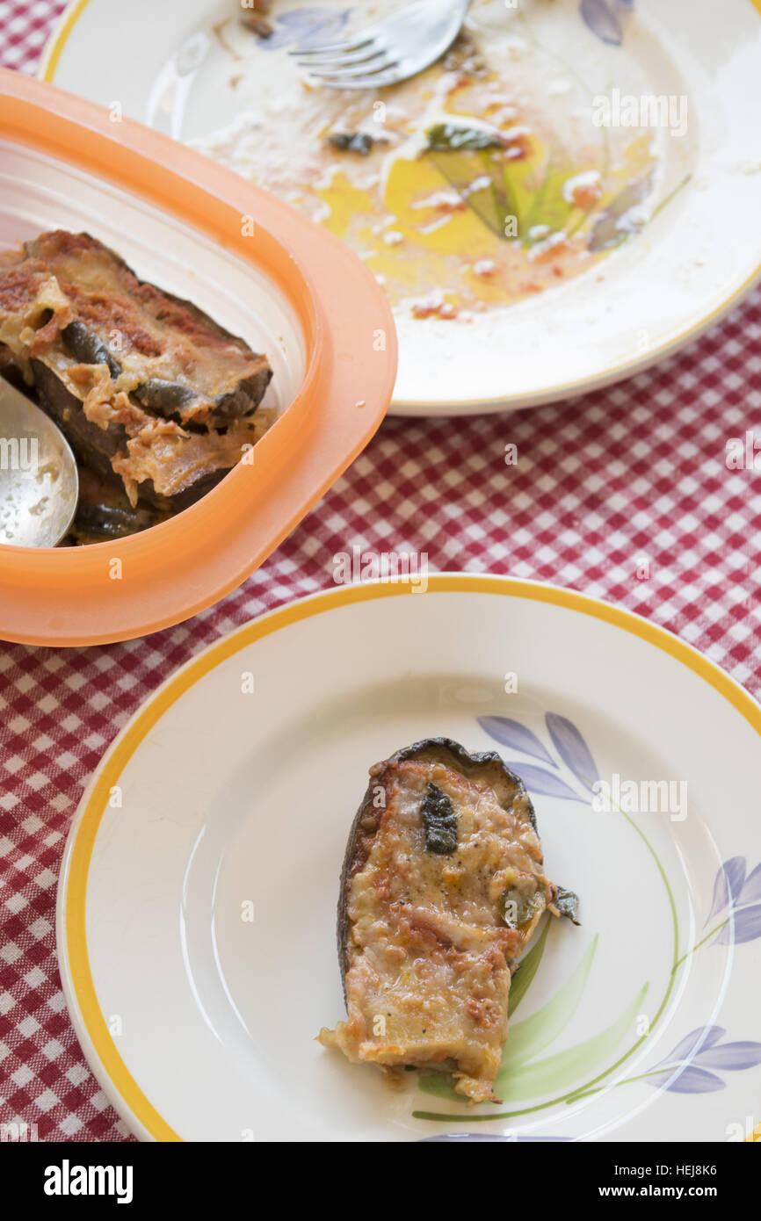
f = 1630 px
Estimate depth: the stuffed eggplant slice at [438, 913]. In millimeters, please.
500 millimeters, roughly.

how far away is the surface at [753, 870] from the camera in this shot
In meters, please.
Roughly 0.520 meters.

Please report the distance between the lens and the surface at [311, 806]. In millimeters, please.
About 542 millimeters.

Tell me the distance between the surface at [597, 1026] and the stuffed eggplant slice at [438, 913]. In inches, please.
Approximately 2.4 inches.

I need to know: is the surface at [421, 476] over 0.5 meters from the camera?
Yes

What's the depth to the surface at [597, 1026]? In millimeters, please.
Maybe 502 millimeters.

